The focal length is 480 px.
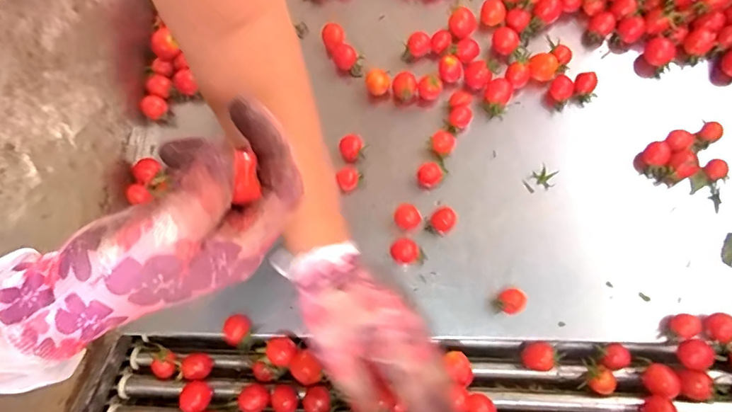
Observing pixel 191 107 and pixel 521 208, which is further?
pixel 191 107

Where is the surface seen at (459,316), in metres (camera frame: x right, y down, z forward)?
(0.093, 0.110, 0.482)

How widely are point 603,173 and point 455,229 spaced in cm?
16.7

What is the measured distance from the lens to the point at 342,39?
1.835 ft

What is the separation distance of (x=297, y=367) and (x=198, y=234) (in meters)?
0.270

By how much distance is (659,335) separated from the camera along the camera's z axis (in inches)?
18.50

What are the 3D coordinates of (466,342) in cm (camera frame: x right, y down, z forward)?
(10.2, 13.8, 49.1)

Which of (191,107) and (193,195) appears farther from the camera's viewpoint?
(191,107)

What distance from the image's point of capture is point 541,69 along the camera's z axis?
0.533 m

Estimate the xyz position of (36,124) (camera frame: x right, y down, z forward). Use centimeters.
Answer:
(-27.1, -6.7, 39.8)

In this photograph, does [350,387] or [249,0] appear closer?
[249,0]

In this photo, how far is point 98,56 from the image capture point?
476 millimetres

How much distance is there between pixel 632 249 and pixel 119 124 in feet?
1.774

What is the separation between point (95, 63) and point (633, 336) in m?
0.588

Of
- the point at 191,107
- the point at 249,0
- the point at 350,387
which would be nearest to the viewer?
the point at 249,0

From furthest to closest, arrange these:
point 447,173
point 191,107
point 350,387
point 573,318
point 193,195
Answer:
point 191,107 > point 447,173 > point 573,318 > point 350,387 > point 193,195

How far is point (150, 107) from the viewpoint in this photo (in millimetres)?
545

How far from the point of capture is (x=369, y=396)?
0.366 meters

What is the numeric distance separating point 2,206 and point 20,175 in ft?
0.098

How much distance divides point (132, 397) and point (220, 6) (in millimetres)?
395

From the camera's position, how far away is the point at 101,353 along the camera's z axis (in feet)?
1.556

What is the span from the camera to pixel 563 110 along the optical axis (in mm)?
537

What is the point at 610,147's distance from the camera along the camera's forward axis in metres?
0.521
